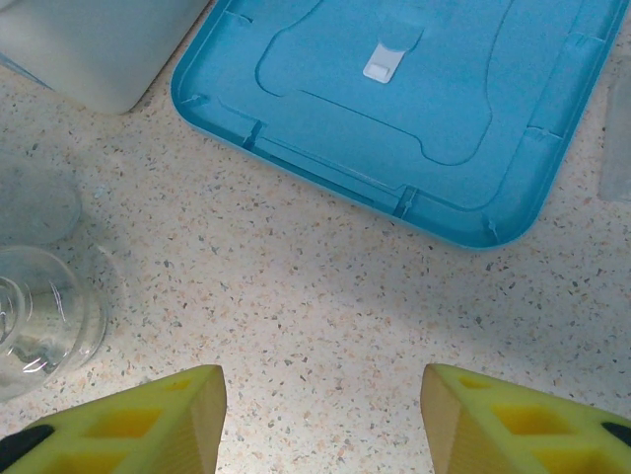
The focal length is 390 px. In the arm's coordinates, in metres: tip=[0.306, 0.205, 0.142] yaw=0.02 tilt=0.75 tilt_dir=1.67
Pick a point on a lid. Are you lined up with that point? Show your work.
Lid: at (414, 118)
Going straight down, the gripper lands at: (339, 367)
Offset right in the image ≈ 0.052 m
Offset up in the image ≈ 0.150 m
Image right, in the arm's axes = (cos(yaw), sin(yaw)) = (cos(0.02), sin(0.02)) = (1.000, 0.020)
Image up, in the arm's axes = (-sin(yaw), cos(yaw)) = (-0.020, 1.000)
Move = offset right × image right + offset up × image up = 0.052 × (1.000, 0.020) + 0.150 × (-0.020, 1.000) = (0.049, 0.151) m
Target = tip + move = (0.306, 0.205) + (0.049, 0.151) = (0.355, 0.356) m
Length of the move = √(0.049² + 0.151²) = 0.159 m
Lined up (within 0.02 m)? 0.159 ≥ 0.02, so no
